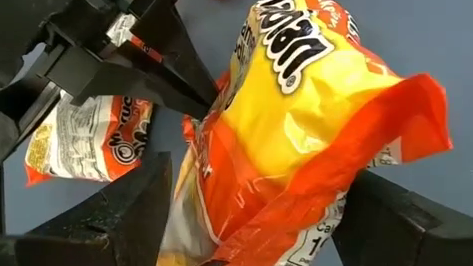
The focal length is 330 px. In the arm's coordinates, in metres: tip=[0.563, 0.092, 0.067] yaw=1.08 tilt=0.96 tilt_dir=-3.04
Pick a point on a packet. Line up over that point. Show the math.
Packet: at (276, 213)
Spot straight below the gripper: (316, 188)
Offset right in the picture ≈ 0.018 m, after correcting for the viewing angle (in raw pixels, the point is left of the landing spot)
Offset up in the picture ≈ -0.017 m
Picture right, in the arm's axes = (cos(yaw), sin(yaw)) = (cos(1.08), sin(1.08)) = (0.471, 0.882)
Picture up, in the arm's axes = (-sin(yaw), cos(yaw)) = (-0.882, 0.471)
Move = offset right × picture right + offset up × picture up = 0.018 × (0.471, 0.882) + (-0.017) × (-0.882, 0.471) = (0.023, 0.008) m
Goal = tip + move = (0.563, 0.092) + (0.023, 0.008) = (0.586, 0.100) m
Distance to move = √(0.023² + 0.008²) = 0.024 m
Already lined up (within 0.02 m)? 0.024 ≥ 0.02, so no
